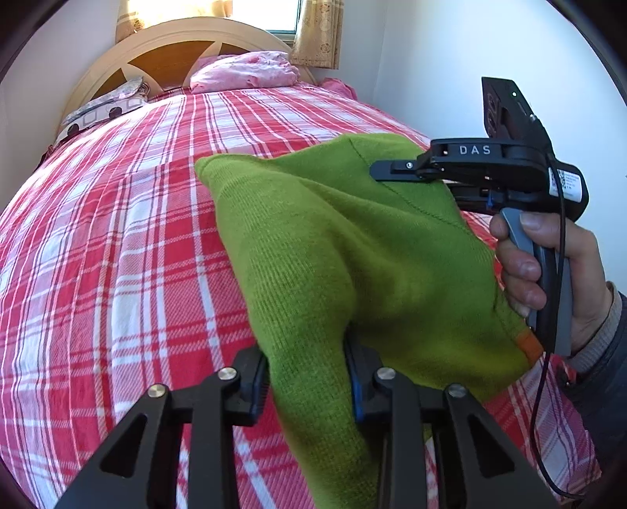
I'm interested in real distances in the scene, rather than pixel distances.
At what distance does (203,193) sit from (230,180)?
15.5 centimetres

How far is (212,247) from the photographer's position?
0.22 m

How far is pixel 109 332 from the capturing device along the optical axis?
0.15 metres

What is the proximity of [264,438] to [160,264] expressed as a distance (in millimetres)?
177

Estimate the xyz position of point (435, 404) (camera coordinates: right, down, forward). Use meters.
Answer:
(0.043, 0.046, 0.062)

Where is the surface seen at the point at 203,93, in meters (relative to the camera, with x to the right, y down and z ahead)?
(-0.495, -0.841, 0.856)

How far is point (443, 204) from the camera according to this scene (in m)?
0.15

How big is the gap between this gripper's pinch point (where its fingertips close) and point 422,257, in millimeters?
86

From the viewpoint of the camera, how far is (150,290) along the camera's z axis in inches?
7.11

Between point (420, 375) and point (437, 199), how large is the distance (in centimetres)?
12.4

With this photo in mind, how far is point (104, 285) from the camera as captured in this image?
0.588 ft

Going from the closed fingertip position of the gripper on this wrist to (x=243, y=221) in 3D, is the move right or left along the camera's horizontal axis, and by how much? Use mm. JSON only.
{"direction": "left", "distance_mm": 34}

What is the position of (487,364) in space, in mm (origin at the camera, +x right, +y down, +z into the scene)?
(127, 69, 123)

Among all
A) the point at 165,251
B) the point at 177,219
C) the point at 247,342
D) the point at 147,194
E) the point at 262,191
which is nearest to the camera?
the point at 262,191

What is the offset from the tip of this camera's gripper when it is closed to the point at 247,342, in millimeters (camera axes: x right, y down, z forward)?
(-42, 19, 31)

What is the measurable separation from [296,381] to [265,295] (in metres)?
0.04

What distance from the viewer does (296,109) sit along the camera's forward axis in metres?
0.59

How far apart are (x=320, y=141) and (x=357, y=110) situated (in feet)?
1.34

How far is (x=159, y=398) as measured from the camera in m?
0.06

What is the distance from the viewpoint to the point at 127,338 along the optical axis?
14.8cm

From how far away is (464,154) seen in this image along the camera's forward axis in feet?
0.35

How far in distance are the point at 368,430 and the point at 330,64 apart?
1901mm

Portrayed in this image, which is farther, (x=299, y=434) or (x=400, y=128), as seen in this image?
(x=400, y=128)

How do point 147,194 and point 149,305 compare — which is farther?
point 147,194

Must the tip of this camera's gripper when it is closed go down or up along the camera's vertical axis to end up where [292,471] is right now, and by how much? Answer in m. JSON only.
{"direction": "down", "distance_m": 0.087}

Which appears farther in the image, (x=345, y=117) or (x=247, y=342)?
(x=345, y=117)

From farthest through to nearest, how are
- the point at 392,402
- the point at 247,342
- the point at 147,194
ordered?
the point at 147,194 → the point at 247,342 → the point at 392,402
